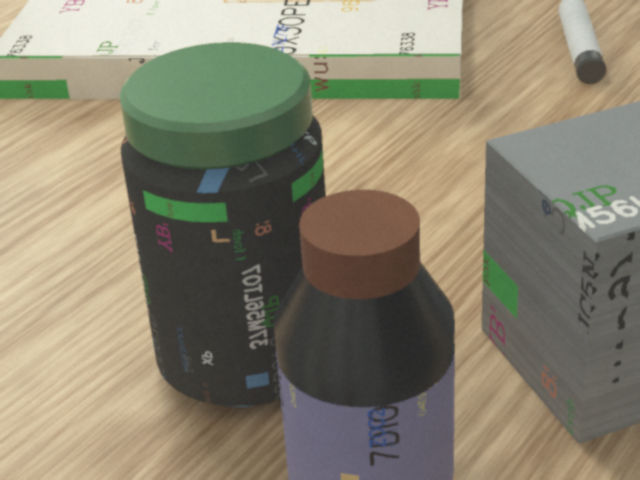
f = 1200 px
Please report the distance between the lens and the marker near column 582, row 41. Use millimeters. Answer: 574 millimeters
what depth is the spot at column 183, row 211 at
Use millimeters. Answer: 345 millimeters
What distance separates the spot at column 174, row 359 from the jar near column 219, row 208, in millimeters? Answer: 65 millimeters
